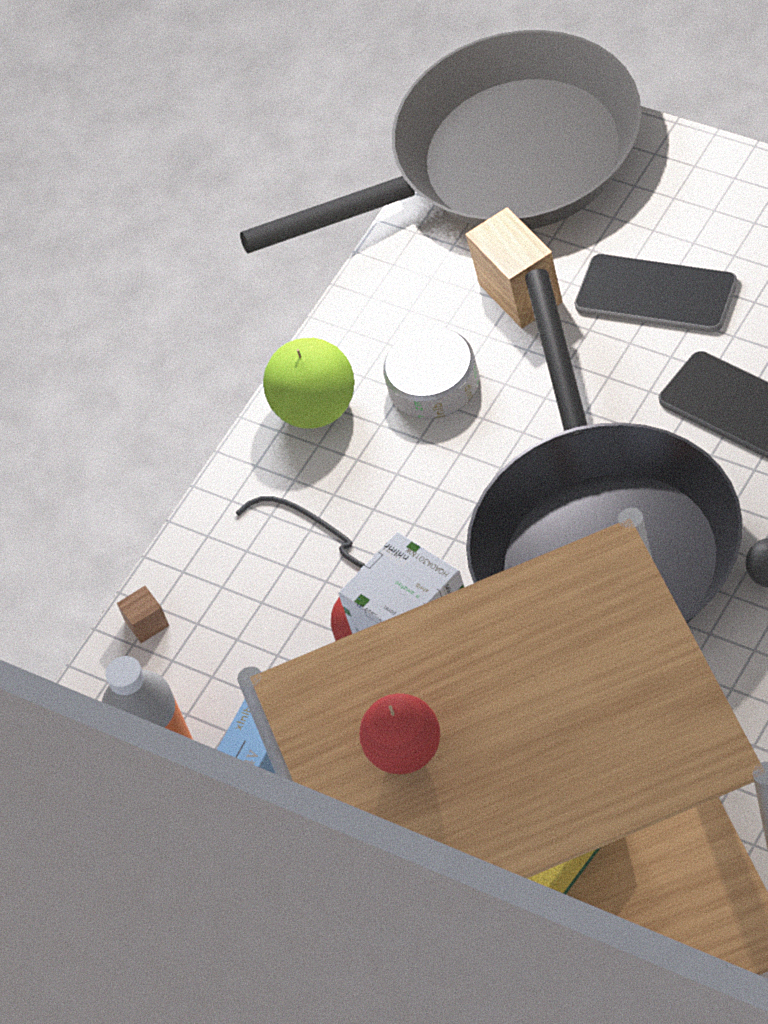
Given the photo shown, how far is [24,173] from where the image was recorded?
4.45m

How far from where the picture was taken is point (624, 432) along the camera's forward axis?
296.2cm

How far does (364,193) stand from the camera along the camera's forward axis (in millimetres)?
3166

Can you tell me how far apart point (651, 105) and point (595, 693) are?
1.92 meters

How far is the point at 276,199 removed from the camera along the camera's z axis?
170.89 inches

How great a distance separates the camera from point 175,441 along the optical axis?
13.577 feet

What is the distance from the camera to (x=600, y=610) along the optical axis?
100.71 inches

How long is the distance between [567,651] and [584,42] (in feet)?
2.93

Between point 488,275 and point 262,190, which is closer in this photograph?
point 488,275

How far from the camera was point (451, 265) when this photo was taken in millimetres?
3163

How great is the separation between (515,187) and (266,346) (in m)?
1.04

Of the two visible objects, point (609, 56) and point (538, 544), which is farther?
point (609, 56)

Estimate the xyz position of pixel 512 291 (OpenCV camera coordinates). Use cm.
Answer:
(11.7, -20.1, 305.9)

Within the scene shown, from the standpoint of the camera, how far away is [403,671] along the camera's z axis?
8.398 feet

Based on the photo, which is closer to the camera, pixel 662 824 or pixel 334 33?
pixel 662 824

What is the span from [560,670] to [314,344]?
0.61 m

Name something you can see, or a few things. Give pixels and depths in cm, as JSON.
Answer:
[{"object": "can", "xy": [431, 373], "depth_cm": 304.7}, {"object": "pan", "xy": [604, 482], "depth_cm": 297.8}]

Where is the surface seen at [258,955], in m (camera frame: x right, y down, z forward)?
(-0.092, 0.325, 2.462)
